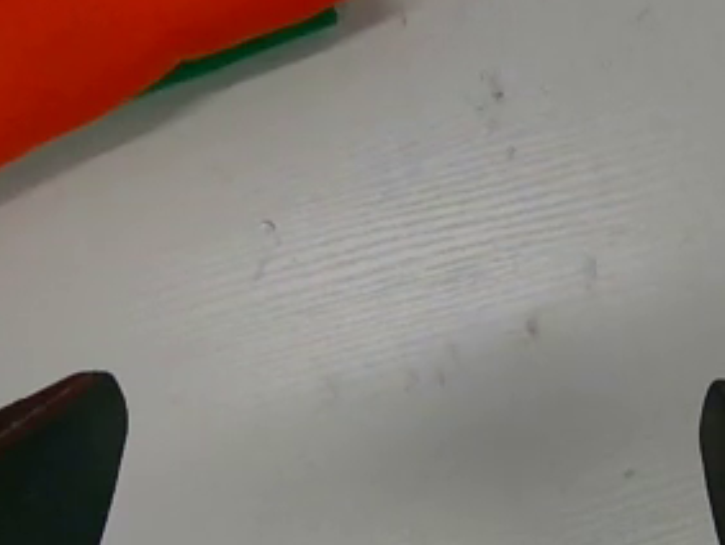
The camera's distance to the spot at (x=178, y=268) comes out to 37.8 centimetres.
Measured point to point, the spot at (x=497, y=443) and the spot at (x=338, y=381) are 6.2 centimetres apart.
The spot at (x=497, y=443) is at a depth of 35.8 centimetres.
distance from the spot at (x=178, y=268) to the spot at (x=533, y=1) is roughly 16.3 centimetres
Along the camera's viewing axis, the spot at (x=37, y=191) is 38.7 centimetres out.
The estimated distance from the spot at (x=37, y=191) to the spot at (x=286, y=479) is 14.2 centimetres.
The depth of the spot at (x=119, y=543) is 37.7 centimetres.
